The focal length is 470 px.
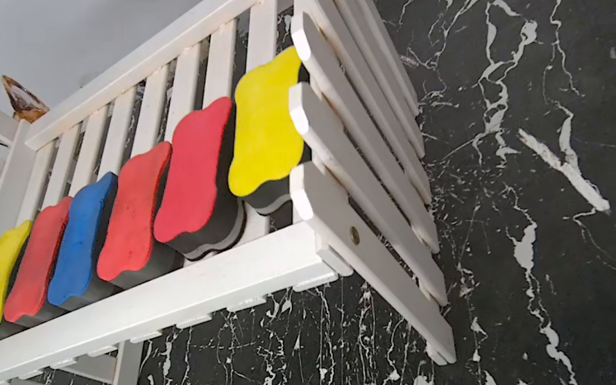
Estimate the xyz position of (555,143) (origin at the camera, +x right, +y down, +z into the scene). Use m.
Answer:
(0.158, -0.027, 0.298)

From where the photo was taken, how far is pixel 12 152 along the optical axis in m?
0.39

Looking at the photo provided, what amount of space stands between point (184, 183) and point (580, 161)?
0.757 feet

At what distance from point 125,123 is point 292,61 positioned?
0.17 meters

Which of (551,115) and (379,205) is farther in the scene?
(551,115)

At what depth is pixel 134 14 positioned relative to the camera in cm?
63.5

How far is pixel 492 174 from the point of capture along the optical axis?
312mm

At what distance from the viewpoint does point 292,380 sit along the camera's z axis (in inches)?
12.46

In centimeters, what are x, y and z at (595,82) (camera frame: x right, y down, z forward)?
(18.4, -6.3, 30.4)

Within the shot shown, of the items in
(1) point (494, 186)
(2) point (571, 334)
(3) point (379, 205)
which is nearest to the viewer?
(3) point (379, 205)

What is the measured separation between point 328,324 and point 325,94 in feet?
0.57

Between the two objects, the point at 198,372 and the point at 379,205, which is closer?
the point at 379,205

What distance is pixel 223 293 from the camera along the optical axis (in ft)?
0.62

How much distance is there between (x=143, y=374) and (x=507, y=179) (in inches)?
13.24

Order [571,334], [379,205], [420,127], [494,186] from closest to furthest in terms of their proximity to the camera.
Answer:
[379,205], [571,334], [494,186], [420,127]

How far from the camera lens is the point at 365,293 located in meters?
0.32

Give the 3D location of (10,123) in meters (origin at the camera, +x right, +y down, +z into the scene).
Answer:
(-0.240, -0.047, 0.409)

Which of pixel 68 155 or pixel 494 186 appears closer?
pixel 494 186

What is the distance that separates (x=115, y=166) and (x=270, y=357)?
6.38 inches

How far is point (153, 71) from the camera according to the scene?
352 mm

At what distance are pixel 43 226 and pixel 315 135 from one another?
200mm

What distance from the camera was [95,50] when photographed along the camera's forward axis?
2.235 feet

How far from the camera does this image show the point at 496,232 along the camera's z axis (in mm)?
289
